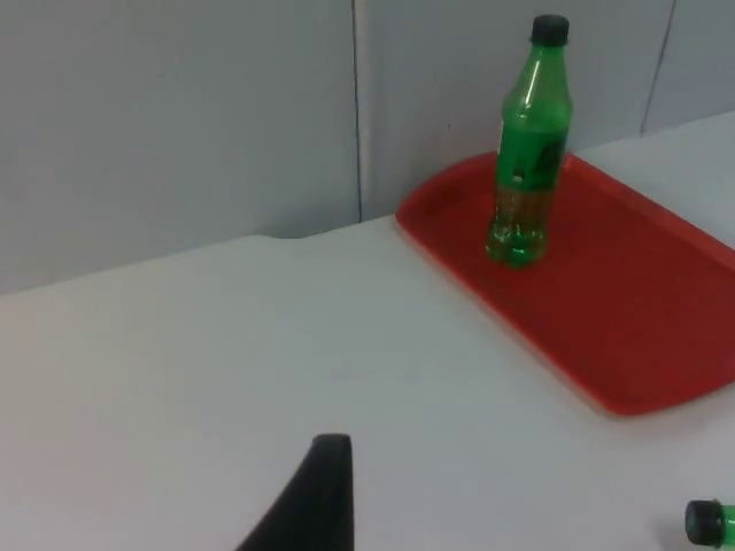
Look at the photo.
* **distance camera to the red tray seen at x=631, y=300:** 68 cm
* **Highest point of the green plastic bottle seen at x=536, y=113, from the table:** 24 cm
